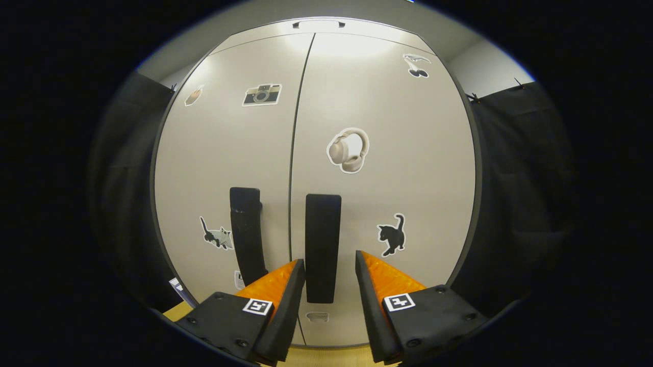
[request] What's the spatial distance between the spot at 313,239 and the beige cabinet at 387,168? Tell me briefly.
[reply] Straight line: 12.1 cm.
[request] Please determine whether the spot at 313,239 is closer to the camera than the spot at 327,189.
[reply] Yes.
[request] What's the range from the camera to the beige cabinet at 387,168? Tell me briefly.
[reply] Its depth is about 18.0 cm.
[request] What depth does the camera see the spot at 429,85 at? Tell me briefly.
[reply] The spot at 429,85 sits about 18.0 cm away.
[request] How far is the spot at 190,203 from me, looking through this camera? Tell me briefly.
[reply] Maybe 18.0 cm.
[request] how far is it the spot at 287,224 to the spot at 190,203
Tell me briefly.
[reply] About 16.2 cm.
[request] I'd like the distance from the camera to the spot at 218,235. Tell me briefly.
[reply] Estimated at 18.0 cm.
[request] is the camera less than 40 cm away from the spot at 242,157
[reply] Yes.
